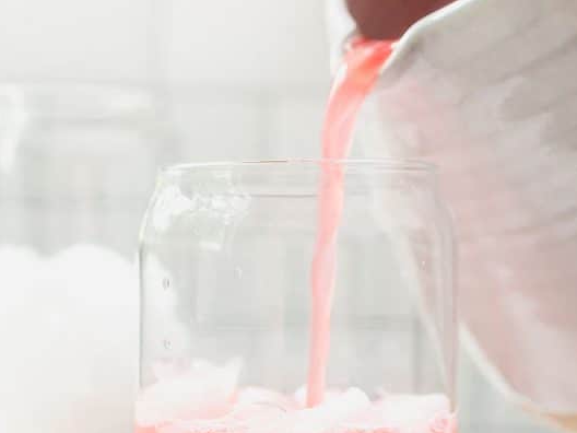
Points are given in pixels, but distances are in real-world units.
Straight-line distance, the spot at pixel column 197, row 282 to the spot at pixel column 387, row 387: 2 in.
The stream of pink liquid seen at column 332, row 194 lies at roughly 21 in from the camera.
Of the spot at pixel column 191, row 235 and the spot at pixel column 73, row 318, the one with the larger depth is the spot at pixel column 73, row 318.
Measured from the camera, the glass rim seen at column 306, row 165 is 20 in away.
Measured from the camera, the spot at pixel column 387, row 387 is 22 in away.
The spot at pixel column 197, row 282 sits 21 in from the camera.
